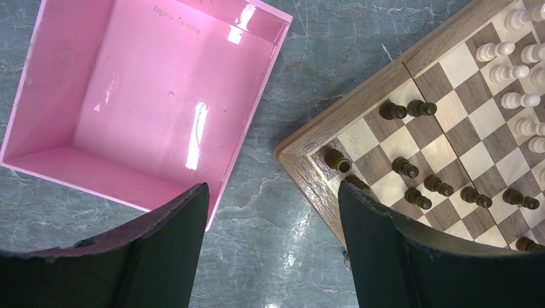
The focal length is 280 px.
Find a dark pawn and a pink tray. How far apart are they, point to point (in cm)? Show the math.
Dark pawn: pixel (415, 198), depth ≈ 26.6 cm
Pink tray: pixel (146, 73), depth ≈ 24.9 cm
Gap in the image plane ≈ 27.6 cm
Depth gap = 26.6 - 24.9 = 1.7 cm
Distance = √(gap in the image plane² + depth gap²) = √(27.6² + 1.7²) = 27.7 cm
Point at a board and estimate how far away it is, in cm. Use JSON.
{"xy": [462, 145], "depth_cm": 27.1}
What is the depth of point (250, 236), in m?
0.293
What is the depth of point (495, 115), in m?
0.269
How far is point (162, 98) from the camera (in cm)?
25.4
